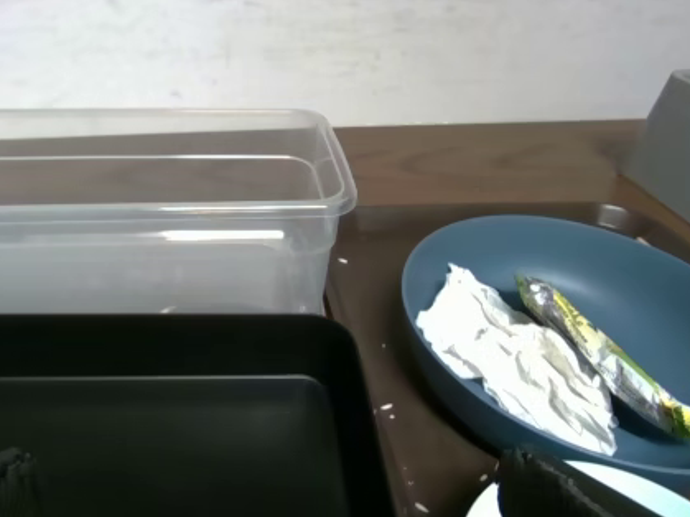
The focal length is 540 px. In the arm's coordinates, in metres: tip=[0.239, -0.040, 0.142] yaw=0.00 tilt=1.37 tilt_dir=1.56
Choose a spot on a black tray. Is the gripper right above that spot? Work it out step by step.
Black tray: pixel (66, 435)
Going straight down, the gripper lands: below the image
Offset right in the image ~ -0.095 m
Offset up in the image ~ 0.115 m
Image right, in the arm's axes = (cos(yaw), sin(yaw)) = (cos(0.00), sin(0.00)) = (1.000, 0.000)
Image up, in the arm's axes = (-sin(yaw), cos(yaw)) = (0.000, 1.000)
Move = offset right * image right + offset up * image up = -0.095 * (1.000, 0.000) + 0.115 * (0.000, 1.000) = (-0.095, 0.115) m
Goal = tip + move = (0.239, -0.040) + (-0.095, 0.115) = (0.144, 0.075) m
Distance to move = sqrt((-0.095)**2 + 0.115**2) = 0.149 m
Lined up (within 0.02 m)? 0.149 >= 0.02, so no
